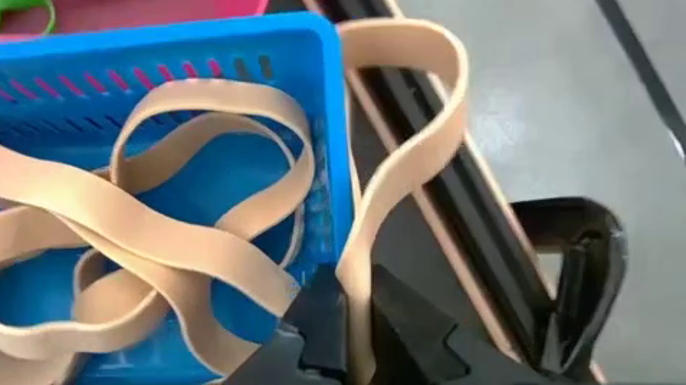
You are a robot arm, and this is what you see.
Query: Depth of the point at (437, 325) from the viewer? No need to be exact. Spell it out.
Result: seven centimetres
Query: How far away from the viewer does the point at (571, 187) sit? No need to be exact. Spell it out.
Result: one hundred twenty-six centimetres
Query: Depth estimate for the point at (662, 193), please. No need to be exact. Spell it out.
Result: one hundred thirty-seven centimetres
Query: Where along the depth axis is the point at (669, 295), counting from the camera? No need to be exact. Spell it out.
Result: one hundred thirty-three centimetres
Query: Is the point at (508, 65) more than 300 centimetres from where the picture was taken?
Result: no
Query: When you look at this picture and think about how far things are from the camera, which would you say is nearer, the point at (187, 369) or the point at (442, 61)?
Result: the point at (442, 61)
